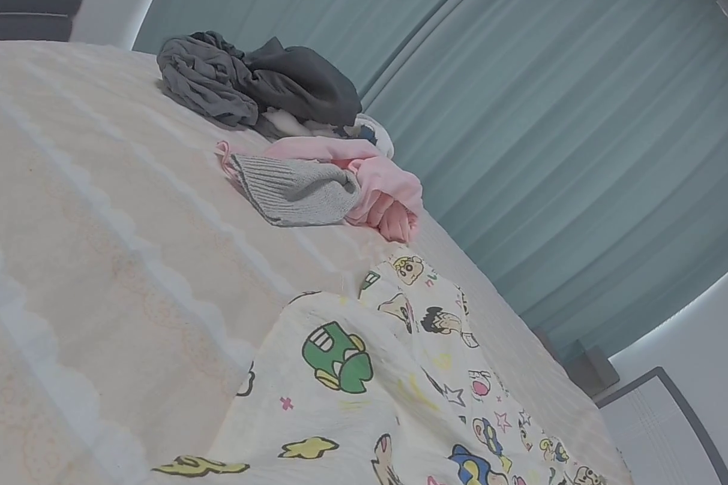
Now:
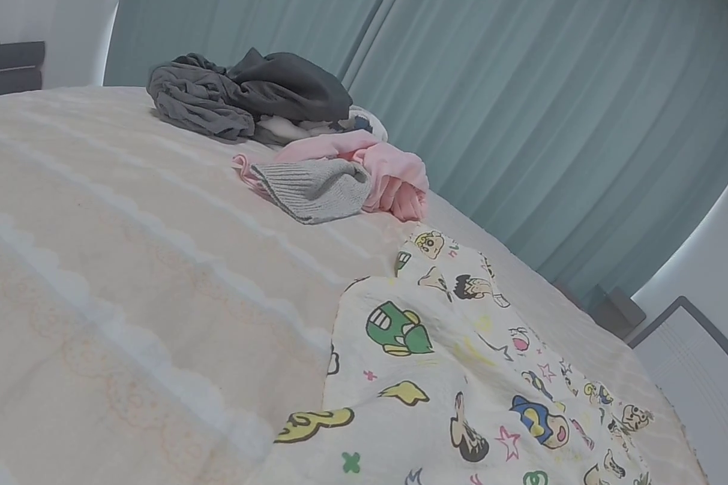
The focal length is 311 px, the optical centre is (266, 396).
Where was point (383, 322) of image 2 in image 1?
[324, 343]
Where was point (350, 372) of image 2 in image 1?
[264, 397]
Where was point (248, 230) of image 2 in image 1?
[202, 221]
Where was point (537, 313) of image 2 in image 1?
[509, 357]
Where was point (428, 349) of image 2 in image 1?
[362, 383]
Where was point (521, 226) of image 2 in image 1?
[514, 268]
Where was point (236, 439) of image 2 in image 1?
[102, 453]
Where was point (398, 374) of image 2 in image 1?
[320, 406]
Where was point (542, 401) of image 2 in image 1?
[484, 456]
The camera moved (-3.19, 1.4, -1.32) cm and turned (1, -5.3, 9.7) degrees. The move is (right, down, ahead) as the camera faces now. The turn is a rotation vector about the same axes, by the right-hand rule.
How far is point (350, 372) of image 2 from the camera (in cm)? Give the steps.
Same point in image 1: (264, 397)
Lens distortion: small
Corrected for the turn = (264, 397) rotated by (-1, 5.3, -9.7) degrees = (293, 400)
Disparity in x = 293 - 350 = -57 px
Pixels from centre = 293 - 266 = 27 px
Depth = (focal length · move right - pixels from centre · move ahead) / disparity = (311 · (-3.19) - 27 · (-1.32)) / (-57) = (-992.09 - (-35.64)) / (-57) = -956.45 / (-57) = 16.8 cm
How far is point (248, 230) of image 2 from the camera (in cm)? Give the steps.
Same point in image 1: (202, 221)
Lens distortion: too large to triangulate
Estimated depth ≈ 21.7 cm
